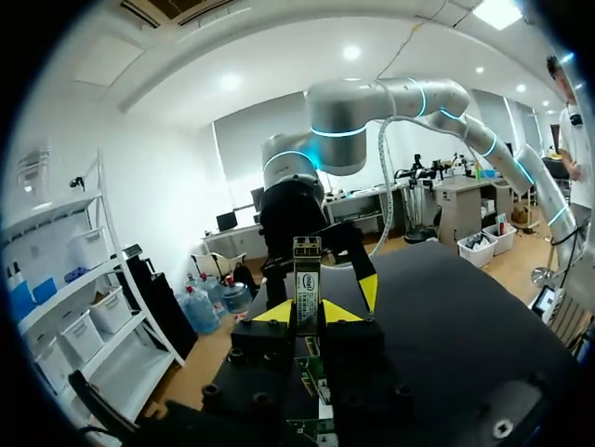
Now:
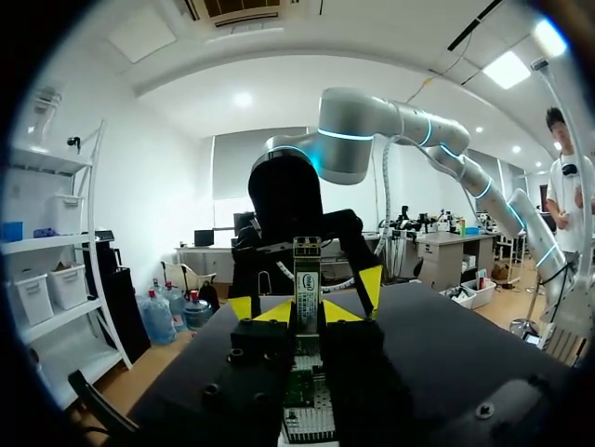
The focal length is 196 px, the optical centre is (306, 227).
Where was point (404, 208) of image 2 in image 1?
[417, 156]
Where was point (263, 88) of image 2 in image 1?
[249, 66]
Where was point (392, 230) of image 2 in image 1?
[409, 179]
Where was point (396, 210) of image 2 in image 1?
[409, 160]
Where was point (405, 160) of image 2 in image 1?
hidden
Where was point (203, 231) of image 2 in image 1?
[224, 215]
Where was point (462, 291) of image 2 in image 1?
[484, 237]
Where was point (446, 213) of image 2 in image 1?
[460, 157]
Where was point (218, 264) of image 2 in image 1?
[245, 242]
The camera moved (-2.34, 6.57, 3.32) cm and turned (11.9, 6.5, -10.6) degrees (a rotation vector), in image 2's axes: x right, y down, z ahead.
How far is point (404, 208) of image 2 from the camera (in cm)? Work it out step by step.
Same point in image 1: (417, 156)
Lens distortion: too large to triangulate
Estimated depth ≈ 215.5 cm
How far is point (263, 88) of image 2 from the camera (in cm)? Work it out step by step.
Same point in image 1: (249, 66)
Lens distortion: too large to triangulate
Estimated depth ≈ 181.7 cm
